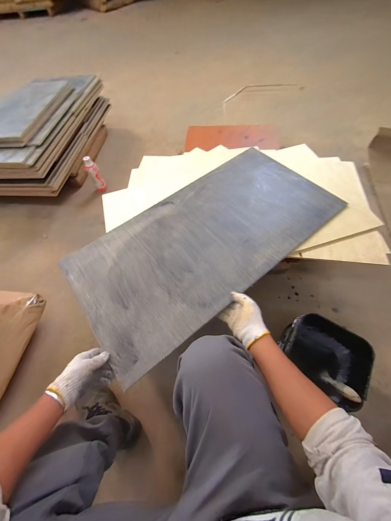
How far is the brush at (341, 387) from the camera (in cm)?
60.7
